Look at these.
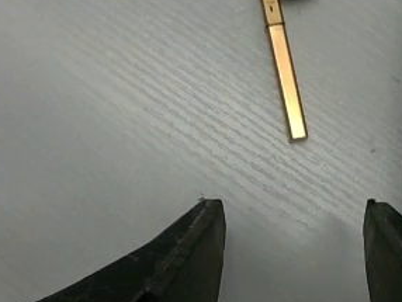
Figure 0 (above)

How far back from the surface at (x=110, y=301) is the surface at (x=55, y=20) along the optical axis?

0.111 metres

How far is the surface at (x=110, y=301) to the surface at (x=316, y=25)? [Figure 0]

0.133 metres

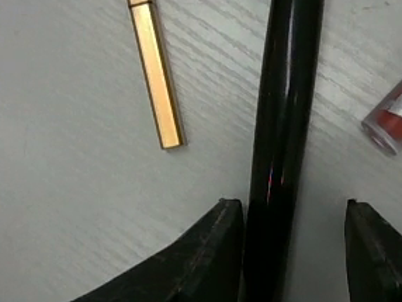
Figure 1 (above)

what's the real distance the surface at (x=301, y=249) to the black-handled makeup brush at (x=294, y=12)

0.063 metres

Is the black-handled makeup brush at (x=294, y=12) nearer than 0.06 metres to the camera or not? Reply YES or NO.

NO

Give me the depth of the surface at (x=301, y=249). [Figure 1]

0.149 metres

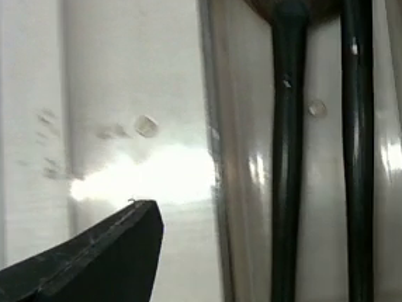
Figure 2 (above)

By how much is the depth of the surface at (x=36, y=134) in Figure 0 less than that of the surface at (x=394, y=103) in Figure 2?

0.048 metres

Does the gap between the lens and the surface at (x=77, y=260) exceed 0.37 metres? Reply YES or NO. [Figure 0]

NO

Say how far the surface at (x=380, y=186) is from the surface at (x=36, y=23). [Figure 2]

0.175 metres

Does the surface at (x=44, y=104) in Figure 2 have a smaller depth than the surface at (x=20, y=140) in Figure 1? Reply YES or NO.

NO

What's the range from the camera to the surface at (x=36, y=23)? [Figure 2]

0.270 metres

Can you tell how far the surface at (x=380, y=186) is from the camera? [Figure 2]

0.237 metres

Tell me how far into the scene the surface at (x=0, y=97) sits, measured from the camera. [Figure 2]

0.270 metres

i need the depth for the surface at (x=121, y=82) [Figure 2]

0.261 metres

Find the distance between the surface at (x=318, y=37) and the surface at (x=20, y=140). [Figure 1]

0.087 metres

